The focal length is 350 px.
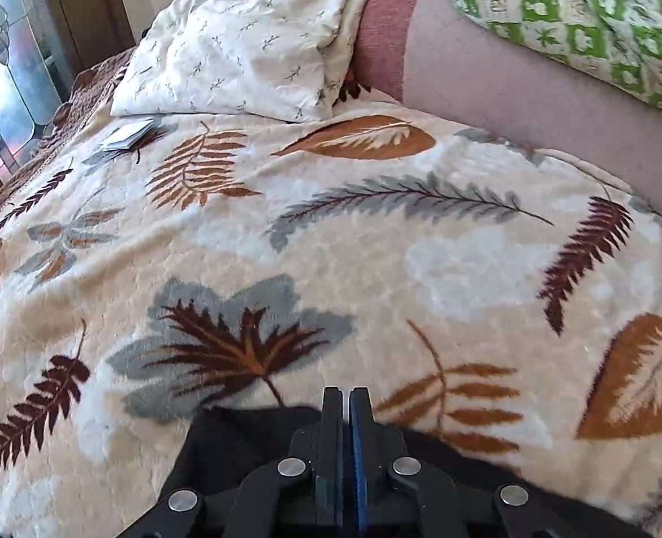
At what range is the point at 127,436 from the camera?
177 millimetres

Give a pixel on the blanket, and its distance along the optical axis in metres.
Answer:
(288,234), 0.284 metres

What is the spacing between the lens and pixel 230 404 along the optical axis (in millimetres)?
195

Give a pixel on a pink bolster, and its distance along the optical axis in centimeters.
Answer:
(542,121), 34.8 centimeters

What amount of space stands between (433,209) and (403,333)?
0.413ft

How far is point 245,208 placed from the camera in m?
0.31

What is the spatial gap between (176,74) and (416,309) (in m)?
0.45

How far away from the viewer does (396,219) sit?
0.29m

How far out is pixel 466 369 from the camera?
0.20m

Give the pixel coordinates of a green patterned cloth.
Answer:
[610, 2]

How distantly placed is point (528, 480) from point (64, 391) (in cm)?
32.6

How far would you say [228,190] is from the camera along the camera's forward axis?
0.32m

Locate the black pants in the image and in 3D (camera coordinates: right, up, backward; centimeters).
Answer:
(242,437), at (-4.5, -8.4, -15.7)

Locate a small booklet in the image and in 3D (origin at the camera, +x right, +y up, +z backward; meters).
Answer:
(126, 135), at (-0.289, 0.198, -0.409)

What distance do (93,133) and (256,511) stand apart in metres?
0.65

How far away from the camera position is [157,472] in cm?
16.6

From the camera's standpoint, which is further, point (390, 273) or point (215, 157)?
point (215, 157)

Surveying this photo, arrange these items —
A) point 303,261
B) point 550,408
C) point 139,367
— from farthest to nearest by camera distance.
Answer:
point 303,261
point 139,367
point 550,408

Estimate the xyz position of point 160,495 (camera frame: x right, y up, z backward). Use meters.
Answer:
(-0.104, -0.132, -0.157)

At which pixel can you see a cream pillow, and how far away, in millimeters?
[242,47], 376 millimeters

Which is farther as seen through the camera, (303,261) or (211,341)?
(303,261)

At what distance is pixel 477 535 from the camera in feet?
0.18

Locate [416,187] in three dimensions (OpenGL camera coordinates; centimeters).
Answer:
(7.9, 7.7, -31.0)
